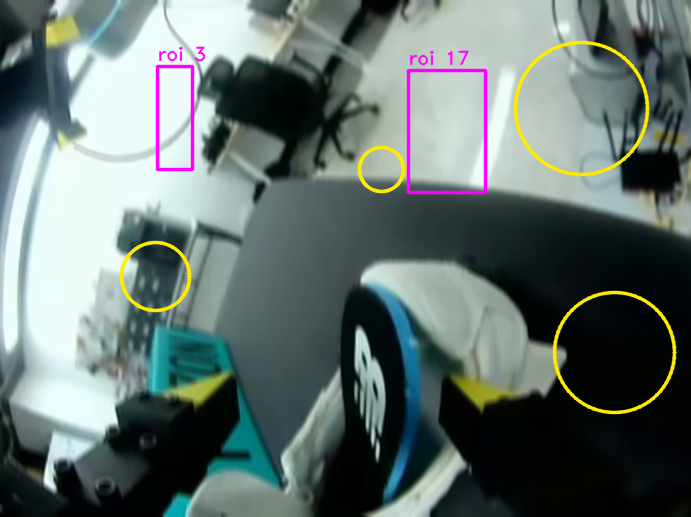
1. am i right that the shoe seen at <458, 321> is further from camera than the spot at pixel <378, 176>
no
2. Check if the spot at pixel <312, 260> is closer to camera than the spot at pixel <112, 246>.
yes
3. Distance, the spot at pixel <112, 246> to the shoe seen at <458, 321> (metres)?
3.028
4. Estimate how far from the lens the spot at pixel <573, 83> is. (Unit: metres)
0.546
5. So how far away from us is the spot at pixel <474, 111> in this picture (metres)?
1.204
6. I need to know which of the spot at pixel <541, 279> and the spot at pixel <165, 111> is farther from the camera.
spot at pixel <165, 111>
